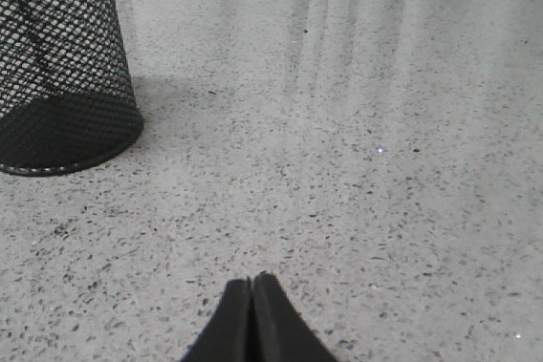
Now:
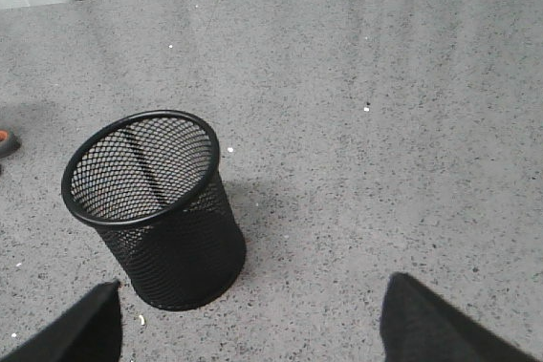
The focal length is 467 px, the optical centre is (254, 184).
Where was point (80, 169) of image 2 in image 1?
out of view
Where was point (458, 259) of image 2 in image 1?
[396, 141]
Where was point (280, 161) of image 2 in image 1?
[201, 65]
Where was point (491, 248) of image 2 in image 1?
[435, 134]
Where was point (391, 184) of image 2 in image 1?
[324, 85]
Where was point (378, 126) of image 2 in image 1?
[314, 46]
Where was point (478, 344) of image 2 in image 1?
on the gripper
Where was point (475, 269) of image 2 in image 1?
[416, 149]
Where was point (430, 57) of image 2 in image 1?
[373, 6]
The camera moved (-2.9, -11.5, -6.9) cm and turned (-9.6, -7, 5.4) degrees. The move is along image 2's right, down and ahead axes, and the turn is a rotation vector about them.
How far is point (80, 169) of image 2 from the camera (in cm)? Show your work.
Same point in image 1: out of view, so can't triangulate
Depth ~ 27.2 cm
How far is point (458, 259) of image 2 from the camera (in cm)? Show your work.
Same point in image 1: (396, 141)
Lens distortion: small
With the camera's turn undone = (396, 141) rotated by (9.6, 7, -5.4) degrees = (458, 39)
Disparity in y = 39 - 259 = -220 px
Pixels from centre = 39 - 184 = -145 px
Depth = (focal length * move down - pixels from centre * move ahead) / disparity = (467 * (-11.5) - (-145) * (-6.9)) / (-220) = (-5370.5 - 1000.5) / (-220) = -6371 / (-220) = 29.0 cm
